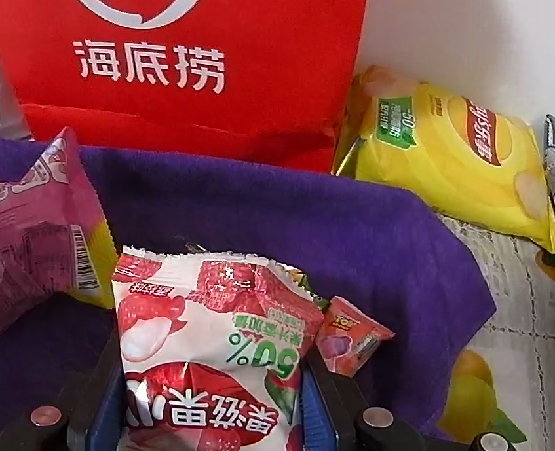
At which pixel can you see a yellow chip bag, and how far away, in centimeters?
(447, 160), 25.1 centimeters

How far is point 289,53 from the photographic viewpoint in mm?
186

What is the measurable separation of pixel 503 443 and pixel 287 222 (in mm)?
187

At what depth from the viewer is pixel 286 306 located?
0.344ft

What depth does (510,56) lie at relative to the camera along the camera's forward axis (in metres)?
0.275

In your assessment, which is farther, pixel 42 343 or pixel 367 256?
pixel 367 256

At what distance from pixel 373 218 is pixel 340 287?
4.5cm

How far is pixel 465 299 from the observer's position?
0.677 feet

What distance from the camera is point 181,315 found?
0.316ft

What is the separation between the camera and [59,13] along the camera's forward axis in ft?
0.595

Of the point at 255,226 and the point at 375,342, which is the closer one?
the point at 375,342

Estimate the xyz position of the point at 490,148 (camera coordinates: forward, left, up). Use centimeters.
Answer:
(26.2, -15.7, 5.5)

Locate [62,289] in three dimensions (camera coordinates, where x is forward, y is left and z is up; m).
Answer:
(0.182, 0.108, -0.033)

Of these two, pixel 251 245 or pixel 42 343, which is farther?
pixel 251 245

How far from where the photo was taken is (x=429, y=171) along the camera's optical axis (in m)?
0.248

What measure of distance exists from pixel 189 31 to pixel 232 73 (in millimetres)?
32

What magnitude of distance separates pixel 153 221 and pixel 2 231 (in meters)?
0.097

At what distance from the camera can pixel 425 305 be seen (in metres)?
0.199
